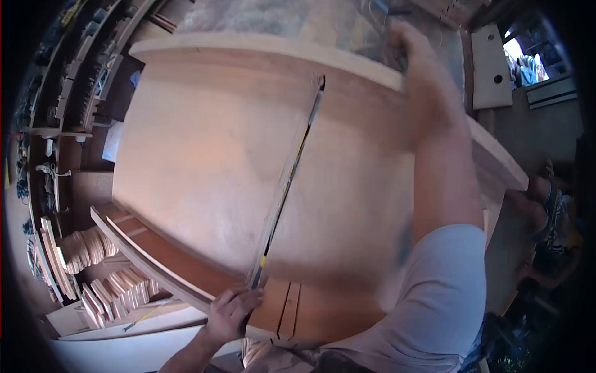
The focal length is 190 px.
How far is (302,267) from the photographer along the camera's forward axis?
0.385m

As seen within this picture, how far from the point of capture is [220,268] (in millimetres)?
402

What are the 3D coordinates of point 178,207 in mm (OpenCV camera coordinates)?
(-291, 60, 396)

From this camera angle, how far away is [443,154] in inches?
6.32

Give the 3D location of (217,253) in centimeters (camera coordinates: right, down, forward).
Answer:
(-18.9, 16.5, 39.8)

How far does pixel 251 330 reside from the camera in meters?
0.223

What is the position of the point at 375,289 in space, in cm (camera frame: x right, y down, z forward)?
(18.1, 24.8, 37.1)

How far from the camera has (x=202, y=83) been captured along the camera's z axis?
0.363 m

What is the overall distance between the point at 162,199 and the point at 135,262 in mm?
181

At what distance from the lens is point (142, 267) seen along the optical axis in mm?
303

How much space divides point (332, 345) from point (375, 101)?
0.398 meters

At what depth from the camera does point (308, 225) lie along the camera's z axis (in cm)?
38.3

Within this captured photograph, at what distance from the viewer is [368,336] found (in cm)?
14.3

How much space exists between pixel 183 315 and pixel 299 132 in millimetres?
1997

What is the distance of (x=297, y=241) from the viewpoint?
1.260 feet

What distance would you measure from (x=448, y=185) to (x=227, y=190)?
38.4 cm

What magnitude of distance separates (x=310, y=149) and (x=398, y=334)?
331mm
